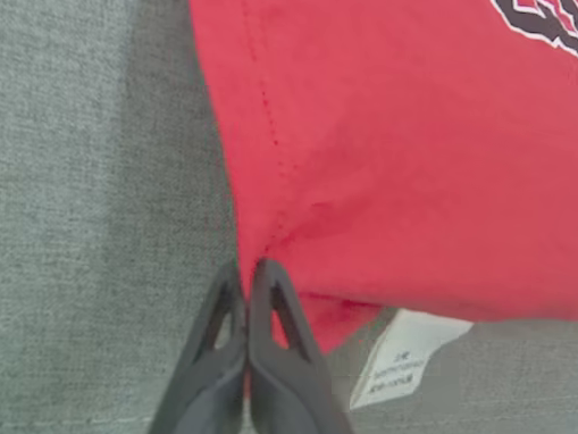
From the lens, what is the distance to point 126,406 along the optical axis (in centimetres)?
12.8

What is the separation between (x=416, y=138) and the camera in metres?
0.184

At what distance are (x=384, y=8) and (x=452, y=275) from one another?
94 millimetres

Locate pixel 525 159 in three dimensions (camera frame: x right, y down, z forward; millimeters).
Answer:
(88, -21, 215)

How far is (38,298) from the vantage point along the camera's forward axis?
0.399 feet

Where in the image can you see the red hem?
(310, 285)

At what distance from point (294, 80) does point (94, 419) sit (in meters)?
0.107

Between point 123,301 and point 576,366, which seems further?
point 576,366

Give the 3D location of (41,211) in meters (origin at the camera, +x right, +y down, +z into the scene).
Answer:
(-0.058, -0.001, 0.126)

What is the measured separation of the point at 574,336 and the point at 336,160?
0.151 m

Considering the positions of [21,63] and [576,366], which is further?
[576,366]

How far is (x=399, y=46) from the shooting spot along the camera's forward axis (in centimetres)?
19.4

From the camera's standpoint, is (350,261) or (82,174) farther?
(350,261)

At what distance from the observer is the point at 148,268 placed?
13.8 centimetres

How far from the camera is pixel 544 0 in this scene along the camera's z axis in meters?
0.266

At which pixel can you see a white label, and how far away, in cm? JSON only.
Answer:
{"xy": [393, 366], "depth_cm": 17.1}

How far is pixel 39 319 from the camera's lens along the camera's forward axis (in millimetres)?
121

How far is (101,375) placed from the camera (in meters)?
0.126

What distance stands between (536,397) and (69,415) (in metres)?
0.181
